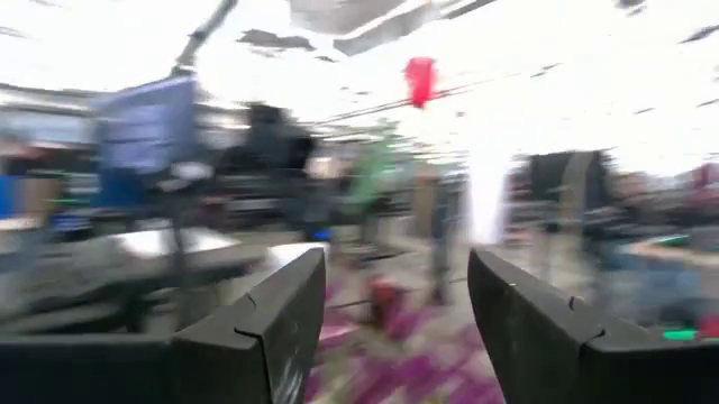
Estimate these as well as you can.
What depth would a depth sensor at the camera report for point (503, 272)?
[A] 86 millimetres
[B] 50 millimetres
A
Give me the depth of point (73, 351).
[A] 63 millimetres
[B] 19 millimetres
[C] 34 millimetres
C
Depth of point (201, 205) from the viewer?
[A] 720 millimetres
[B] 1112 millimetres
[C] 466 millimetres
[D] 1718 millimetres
A
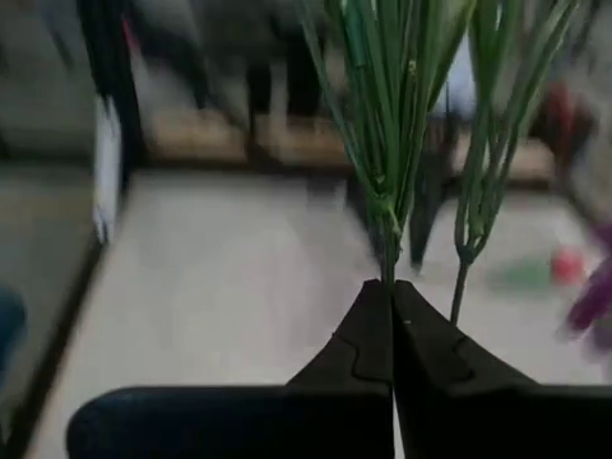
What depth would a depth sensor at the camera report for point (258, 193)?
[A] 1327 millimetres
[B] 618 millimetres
B
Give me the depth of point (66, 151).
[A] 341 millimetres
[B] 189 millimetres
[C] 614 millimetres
C
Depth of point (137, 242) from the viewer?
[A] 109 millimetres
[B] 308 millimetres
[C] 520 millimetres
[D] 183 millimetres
C
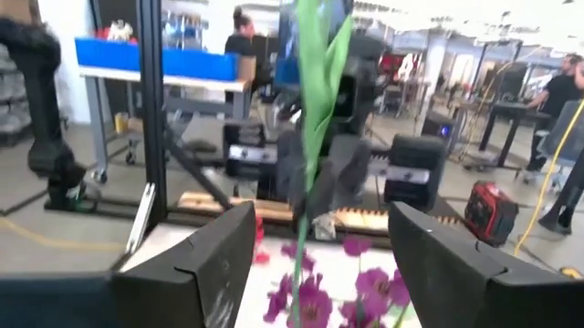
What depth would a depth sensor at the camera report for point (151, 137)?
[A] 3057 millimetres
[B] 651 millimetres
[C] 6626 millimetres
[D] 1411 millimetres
B
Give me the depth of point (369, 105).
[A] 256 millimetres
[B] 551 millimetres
A
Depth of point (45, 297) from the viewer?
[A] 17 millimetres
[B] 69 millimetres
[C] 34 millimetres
C
